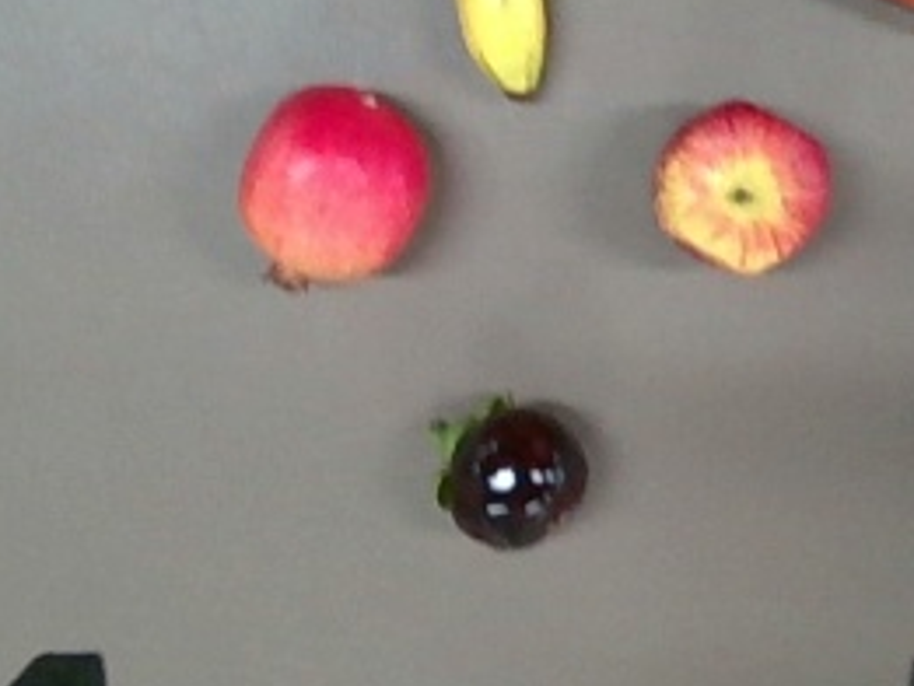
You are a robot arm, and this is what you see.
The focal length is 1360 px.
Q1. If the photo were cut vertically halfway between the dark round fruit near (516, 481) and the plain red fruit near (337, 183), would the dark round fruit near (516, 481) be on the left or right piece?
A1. right

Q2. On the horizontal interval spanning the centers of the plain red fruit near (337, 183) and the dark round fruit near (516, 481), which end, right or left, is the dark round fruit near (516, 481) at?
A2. right

